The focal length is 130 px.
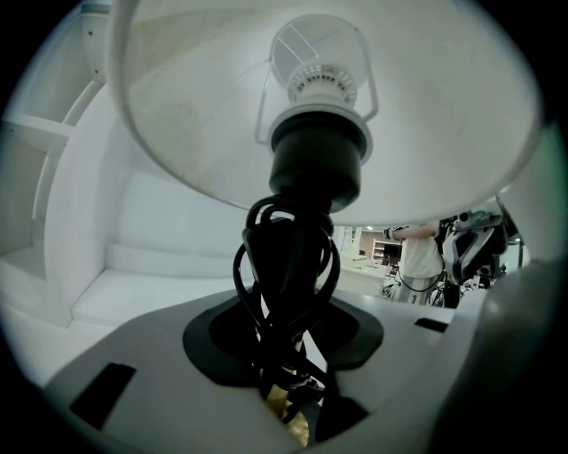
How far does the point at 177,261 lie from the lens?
31.3cm

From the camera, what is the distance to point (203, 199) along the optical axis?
37.9cm

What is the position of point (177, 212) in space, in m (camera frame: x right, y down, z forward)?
(-0.303, -0.035, 0.326)

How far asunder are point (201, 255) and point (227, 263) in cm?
9.0

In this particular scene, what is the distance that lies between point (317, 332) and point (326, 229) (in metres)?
0.070

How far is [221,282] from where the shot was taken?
1.209 feet

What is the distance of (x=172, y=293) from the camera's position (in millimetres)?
224

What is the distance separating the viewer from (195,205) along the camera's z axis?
14.24 inches

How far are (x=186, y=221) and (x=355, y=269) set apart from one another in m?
1.273

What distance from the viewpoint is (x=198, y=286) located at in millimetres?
297

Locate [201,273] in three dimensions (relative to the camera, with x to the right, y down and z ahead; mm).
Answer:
(-252, 150, 358)

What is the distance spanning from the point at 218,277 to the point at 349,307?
43.4cm

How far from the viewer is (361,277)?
100.4 centimetres

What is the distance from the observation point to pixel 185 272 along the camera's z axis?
324 millimetres

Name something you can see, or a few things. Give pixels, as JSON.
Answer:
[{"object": "black cord", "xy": [281, 266]}]
